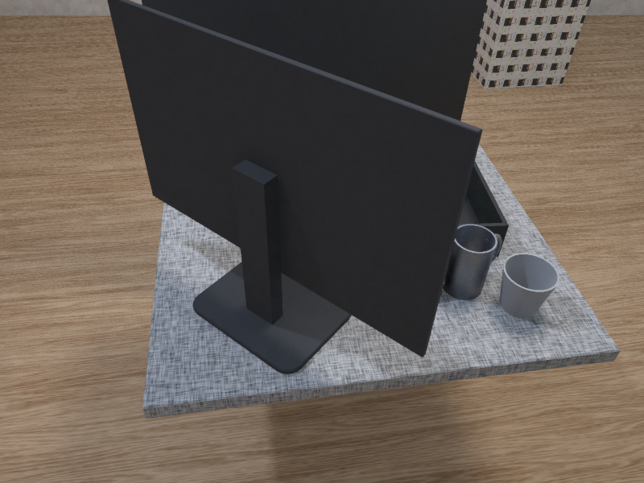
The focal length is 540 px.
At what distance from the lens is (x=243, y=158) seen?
2.308ft

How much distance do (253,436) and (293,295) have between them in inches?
26.19

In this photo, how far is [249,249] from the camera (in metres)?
0.76

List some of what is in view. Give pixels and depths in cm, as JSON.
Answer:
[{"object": "cup", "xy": [527, 277], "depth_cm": 89.6}, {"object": "mug", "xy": [470, 263], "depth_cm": 84.7}, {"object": "monitor", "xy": [300, 186], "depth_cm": 65.9}]

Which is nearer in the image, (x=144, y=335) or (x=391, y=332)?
(x=391, y=332)

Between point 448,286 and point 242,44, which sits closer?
point 242,44

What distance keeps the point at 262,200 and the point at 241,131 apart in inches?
3.55

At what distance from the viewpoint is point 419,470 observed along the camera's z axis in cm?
133.7

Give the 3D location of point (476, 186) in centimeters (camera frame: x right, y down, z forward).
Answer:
(30.2, -10.8, 105.3)

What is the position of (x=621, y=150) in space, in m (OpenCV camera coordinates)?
(1.361, -0.412, 2.457)

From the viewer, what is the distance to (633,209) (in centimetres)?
213.6

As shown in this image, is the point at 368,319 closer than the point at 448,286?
Yes

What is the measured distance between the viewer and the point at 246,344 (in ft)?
2.67

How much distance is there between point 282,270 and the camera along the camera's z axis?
78.7cm

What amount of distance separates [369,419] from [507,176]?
1310mm

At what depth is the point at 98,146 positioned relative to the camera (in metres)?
2.38

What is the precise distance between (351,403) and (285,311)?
705mm

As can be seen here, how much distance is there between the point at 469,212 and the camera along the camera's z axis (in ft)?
3.52
